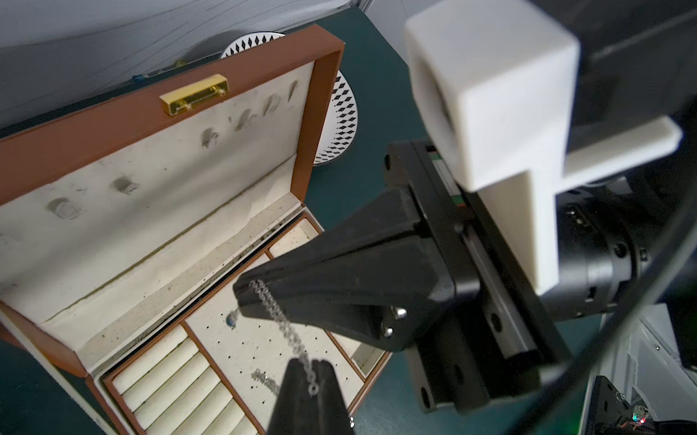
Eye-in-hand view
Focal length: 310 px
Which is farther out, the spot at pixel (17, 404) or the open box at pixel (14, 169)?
The spot at pixel (17, 404)
